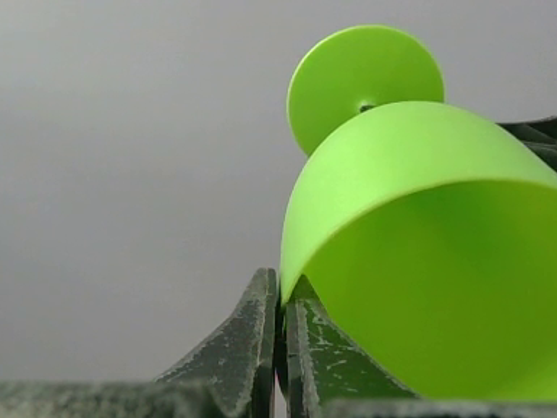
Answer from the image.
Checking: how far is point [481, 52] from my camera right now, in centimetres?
69.6 cm

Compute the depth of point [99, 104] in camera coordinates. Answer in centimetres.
65.3 cm

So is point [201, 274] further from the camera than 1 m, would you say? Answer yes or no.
no

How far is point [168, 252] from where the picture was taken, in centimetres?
66.7 cm

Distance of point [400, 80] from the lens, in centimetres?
26.2 cm

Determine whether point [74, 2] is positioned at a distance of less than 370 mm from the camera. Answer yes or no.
no

